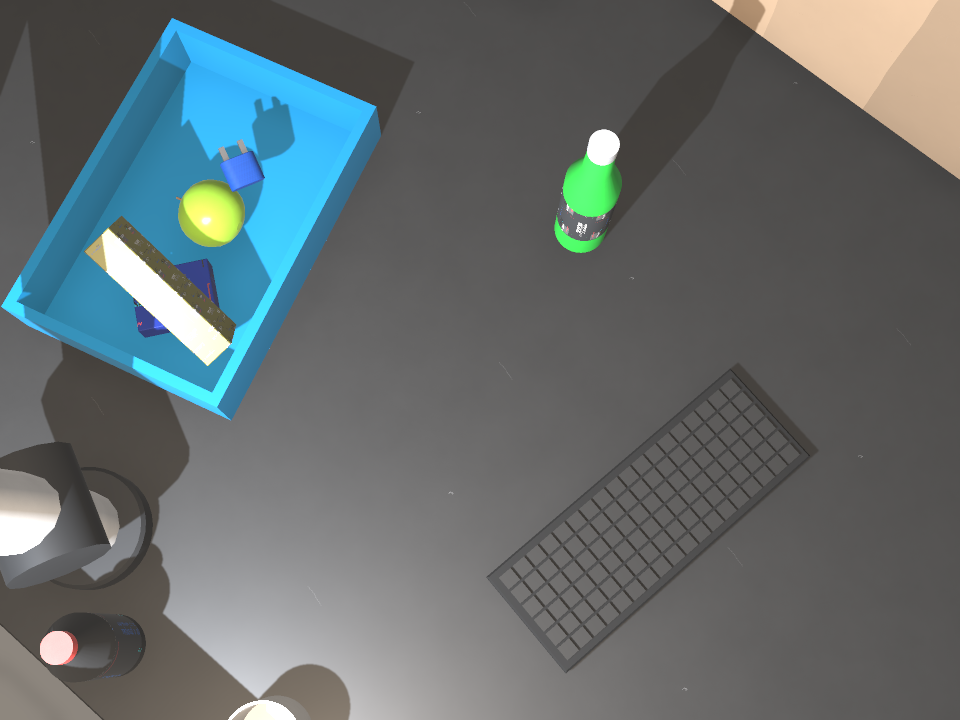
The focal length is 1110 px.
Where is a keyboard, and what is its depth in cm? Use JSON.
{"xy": [647, 519], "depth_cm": 120.3}
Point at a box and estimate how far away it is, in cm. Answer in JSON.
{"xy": [163, 290], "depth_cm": 113.2}
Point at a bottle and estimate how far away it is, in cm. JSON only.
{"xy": [589, 195], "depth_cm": 113.9}
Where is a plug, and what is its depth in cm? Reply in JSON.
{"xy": [241, 168], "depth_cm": 122.1}
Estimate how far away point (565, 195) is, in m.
1.173
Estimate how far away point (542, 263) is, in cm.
128.5
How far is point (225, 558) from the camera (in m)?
1.200
